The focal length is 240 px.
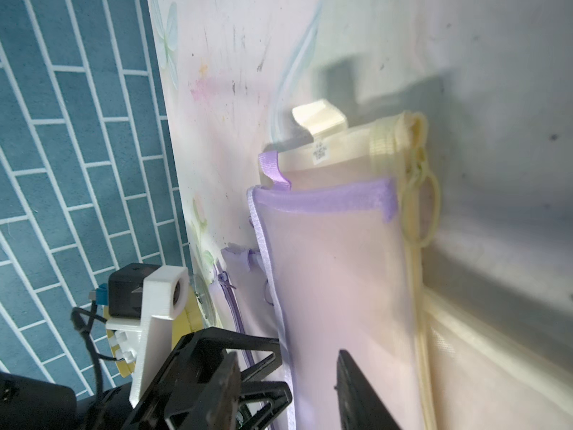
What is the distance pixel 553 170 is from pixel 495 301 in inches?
1.63

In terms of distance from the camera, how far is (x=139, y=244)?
0.47 m

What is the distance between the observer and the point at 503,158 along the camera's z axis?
72 millimetres

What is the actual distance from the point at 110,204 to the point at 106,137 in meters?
0.11

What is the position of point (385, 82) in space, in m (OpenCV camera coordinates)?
(0.037, -0.046, 0.093)

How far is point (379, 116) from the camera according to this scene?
98 mm

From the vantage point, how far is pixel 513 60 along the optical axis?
0.07 metres

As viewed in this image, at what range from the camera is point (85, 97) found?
34.7cm

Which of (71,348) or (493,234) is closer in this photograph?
(493,234)

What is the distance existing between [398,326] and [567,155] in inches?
3.18

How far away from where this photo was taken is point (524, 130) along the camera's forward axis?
0.07 metres

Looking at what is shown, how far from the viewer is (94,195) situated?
15.59 inches

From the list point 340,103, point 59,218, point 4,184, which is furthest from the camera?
point 59,218

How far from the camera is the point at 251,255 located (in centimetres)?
23.6

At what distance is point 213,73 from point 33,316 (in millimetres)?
508

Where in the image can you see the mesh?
(336, 280)

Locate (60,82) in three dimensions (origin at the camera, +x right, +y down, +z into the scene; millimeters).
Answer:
(-309, -168, 327)

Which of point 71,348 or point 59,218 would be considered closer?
point 59,218
